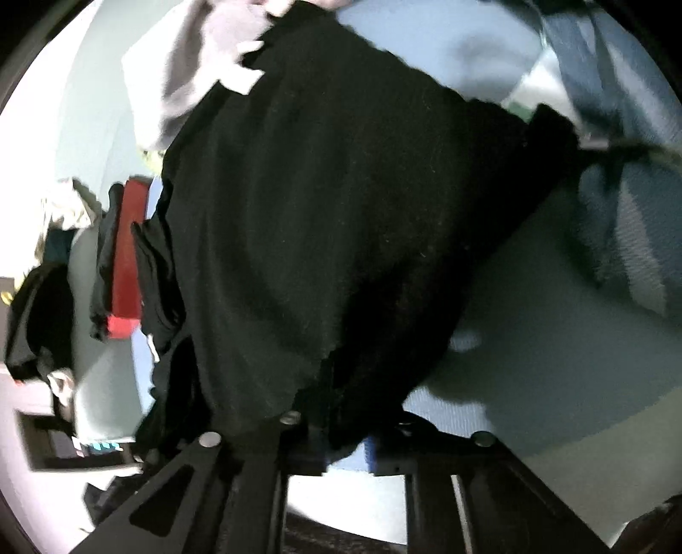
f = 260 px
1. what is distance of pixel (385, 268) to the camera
4.2 in
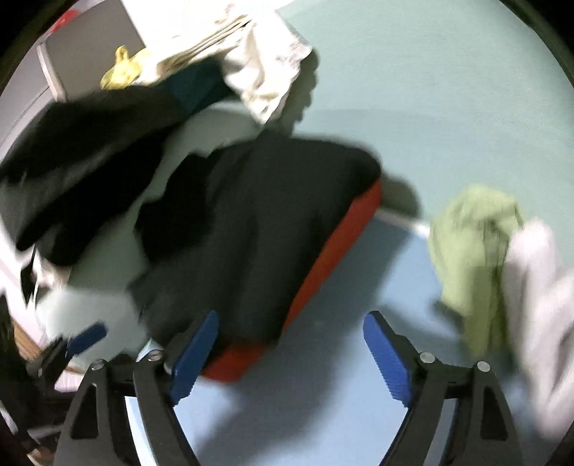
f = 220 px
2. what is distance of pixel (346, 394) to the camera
7.5 in
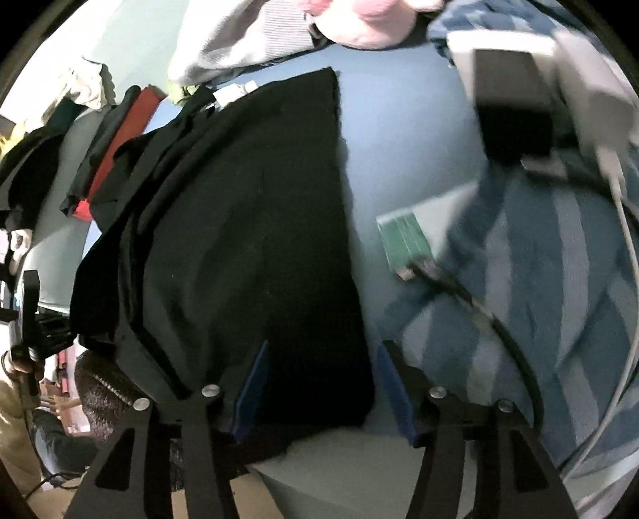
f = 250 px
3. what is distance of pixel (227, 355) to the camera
6.2 in
